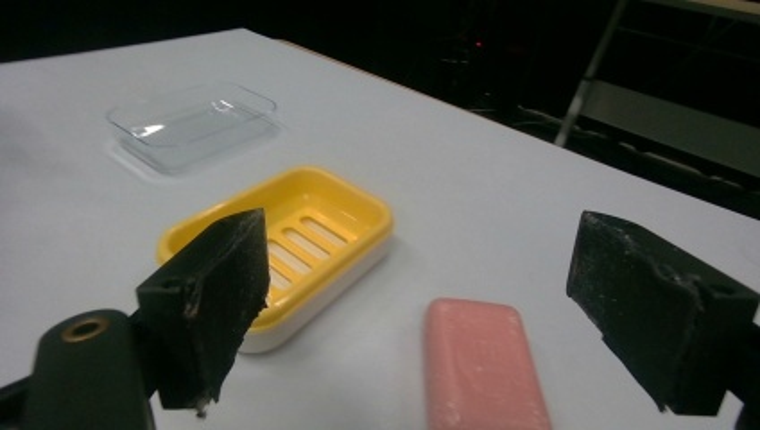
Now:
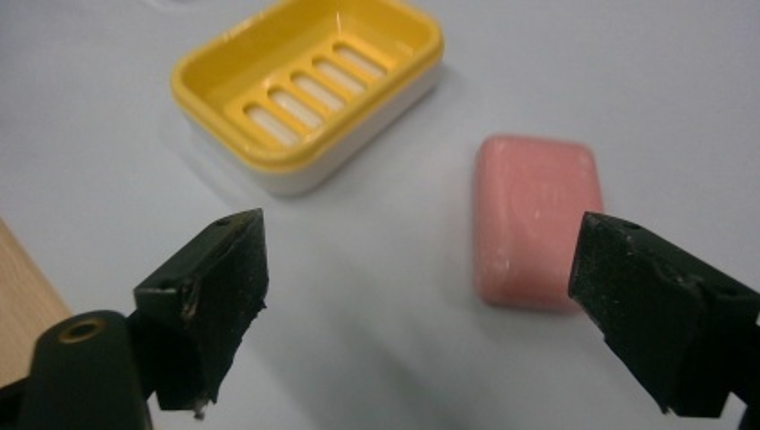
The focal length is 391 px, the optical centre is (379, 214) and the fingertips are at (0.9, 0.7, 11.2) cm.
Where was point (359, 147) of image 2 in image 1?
[323, 307]
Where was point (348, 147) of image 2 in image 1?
[314, 307]
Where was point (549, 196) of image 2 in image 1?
[487, 352]
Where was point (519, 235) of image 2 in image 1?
[465, 388]
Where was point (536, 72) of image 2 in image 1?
[469, 244]
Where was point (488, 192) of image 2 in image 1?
[436, 348]
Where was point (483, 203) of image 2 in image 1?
[432, 359]
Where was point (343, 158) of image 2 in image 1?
[308, 317]
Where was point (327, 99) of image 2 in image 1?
[295, 264]
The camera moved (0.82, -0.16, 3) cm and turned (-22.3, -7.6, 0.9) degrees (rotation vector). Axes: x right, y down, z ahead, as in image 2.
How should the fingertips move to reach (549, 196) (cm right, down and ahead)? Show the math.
Same point in image 1: (487, 352)
Lens distortion: small
With the camera's turn undone = (487, 352) rotated by (22.3, 7.6, -0.9) degrees = (539, 195)
Parallax in x = 539 - 549 = -10 px
Pixels from centre = 539 - 379 = 160 px
Depth = (focal length * move right - pixels from centre * move ahead) / parallax = (391 * 0.82 - 160 * 3) / (-10) = (320.62 - 480) / (-10) = -159.38 / (-10) = 15.9 cm
Right of the camera = (x - centre x) * depth / focal length = (549 - 379) * 15.9 / 391 = 6.9 cm
Down from the camera = (y - centre y) * depth / focal length = (196 - 214) * 15.9 / 391 = -0.7 cm
Offset = (right, down, depth) - fingertips = (6.9, -0.7, 15.9) - (0.9, 0.7, 11.2) = (6.0, -1.4, 4.7) cm
Between the fingers? no
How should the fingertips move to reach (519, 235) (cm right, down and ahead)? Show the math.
Same point in image 1: (465, 388)
Lens distortion: small
With the camera's turn undone = (465, 388) rotated by (22.3, 7.6, -0.9) degrees = (513, 227)
Parallax in y = 227 - 235 = -8 px, too small to triangulate
Depth by eye ~ 15.8 cm
Right of the camera = (x - centre x) * depth / focal length = (519 - 379) * 15.8 / 391 = 5.7 cm
Down from the camera = (y - centre y) * depth / focal length = (235 - 214) * 15.8 / 391 = 0.8 cm
Offset = (right, down, depth) - fingertips = (5.7, 0.8, 15.8) - (0.9, 0.7, 11.2) = (4.8, 0.1, 4.6) cm
Between the fingers? no
